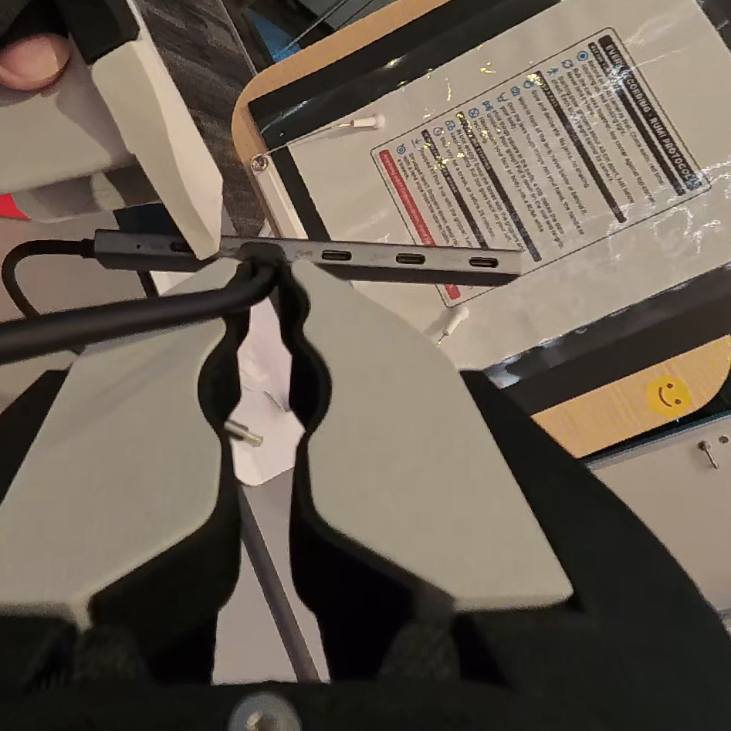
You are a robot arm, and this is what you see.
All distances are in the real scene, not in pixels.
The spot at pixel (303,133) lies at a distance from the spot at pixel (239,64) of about 289.7 cm.
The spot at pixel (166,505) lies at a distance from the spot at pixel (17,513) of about 1.7 cm.
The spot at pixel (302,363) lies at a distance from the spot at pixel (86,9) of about 10.3 cm.
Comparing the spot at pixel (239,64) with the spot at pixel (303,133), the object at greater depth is the spot at pixel (239,64).
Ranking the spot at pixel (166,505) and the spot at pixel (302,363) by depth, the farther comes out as the spot at pixel (302,363).
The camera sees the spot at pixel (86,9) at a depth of 12.9 cm.
